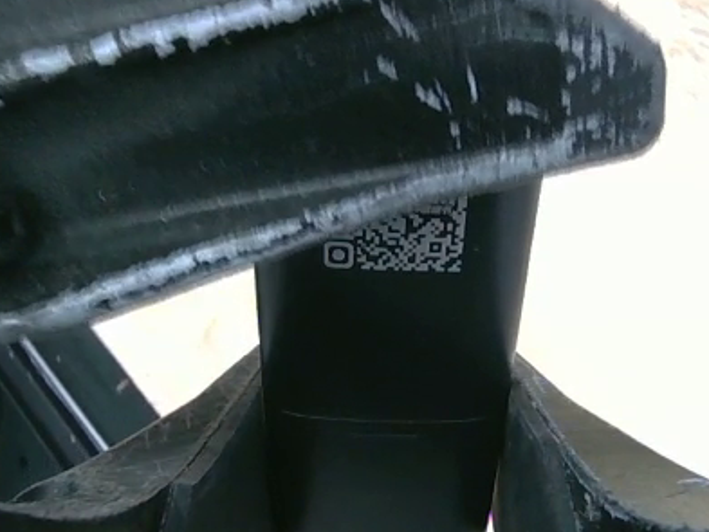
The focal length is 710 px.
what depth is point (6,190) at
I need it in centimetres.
7.5 centimetres

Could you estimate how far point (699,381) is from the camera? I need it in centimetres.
29.9 centimetres

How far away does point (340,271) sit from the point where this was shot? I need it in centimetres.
9.7 centimetres

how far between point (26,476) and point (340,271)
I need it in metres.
0.341 metres

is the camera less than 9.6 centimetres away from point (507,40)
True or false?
true

